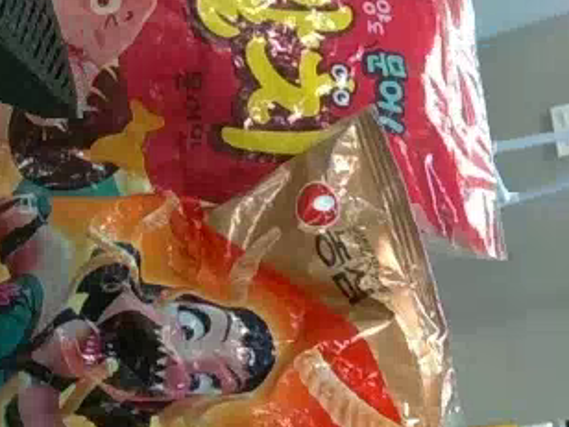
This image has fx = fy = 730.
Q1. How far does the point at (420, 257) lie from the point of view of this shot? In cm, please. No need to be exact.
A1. Around 22 centimetres.

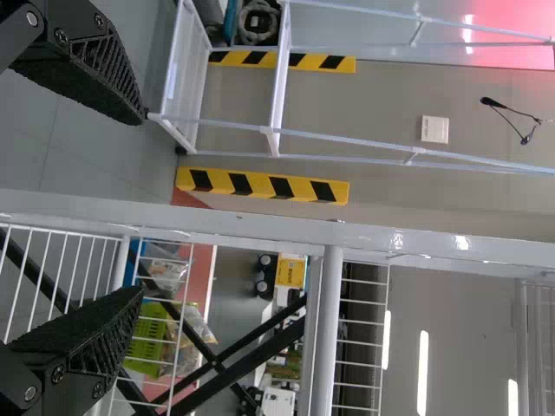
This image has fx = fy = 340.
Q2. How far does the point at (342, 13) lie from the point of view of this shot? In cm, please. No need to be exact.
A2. Around 170 centimetres.

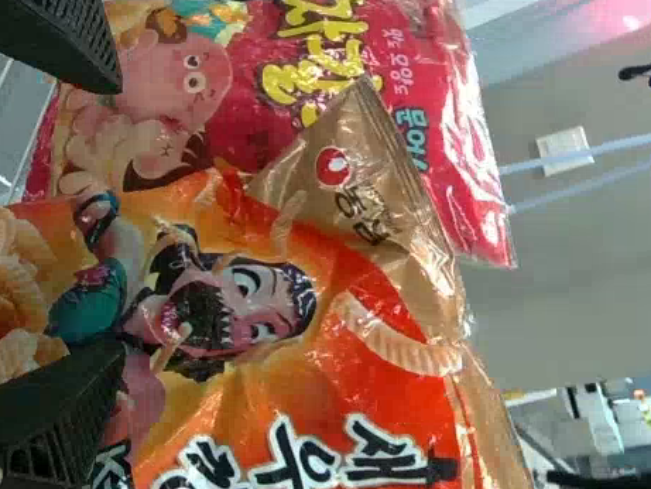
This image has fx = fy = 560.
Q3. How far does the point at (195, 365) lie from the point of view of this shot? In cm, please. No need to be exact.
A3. Around 18 centimetres.

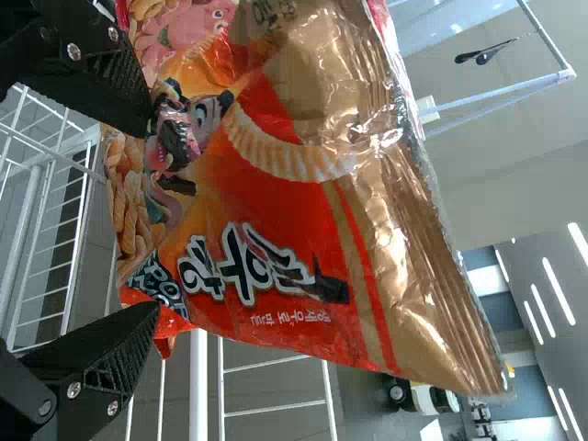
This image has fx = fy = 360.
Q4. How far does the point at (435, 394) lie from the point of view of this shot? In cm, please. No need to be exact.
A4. Around 382 centimetres.

